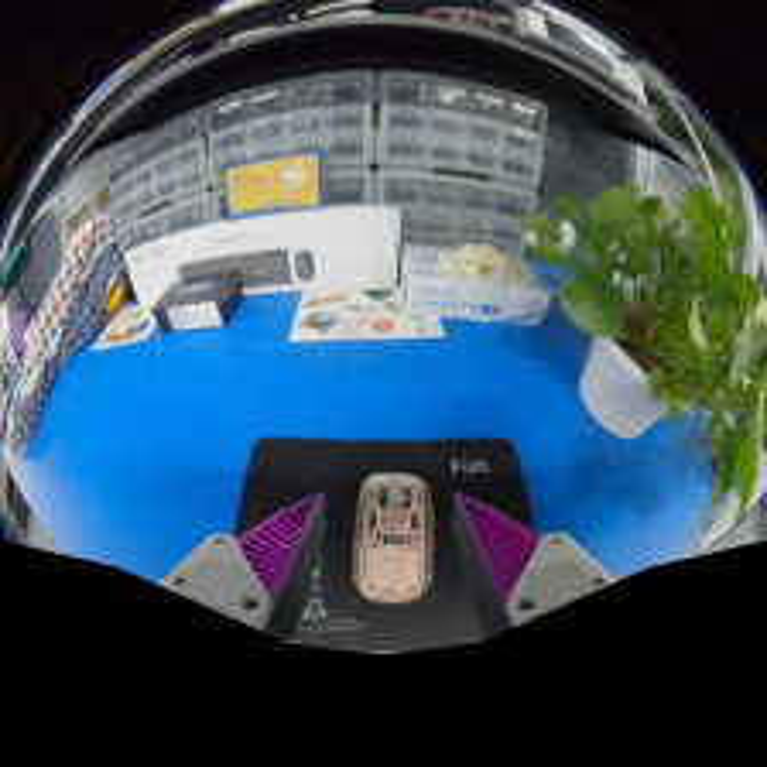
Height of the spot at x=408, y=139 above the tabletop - 256 mm
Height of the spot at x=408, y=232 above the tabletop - 83 mm
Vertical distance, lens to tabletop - 247 mm
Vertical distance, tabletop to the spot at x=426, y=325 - 0 mm
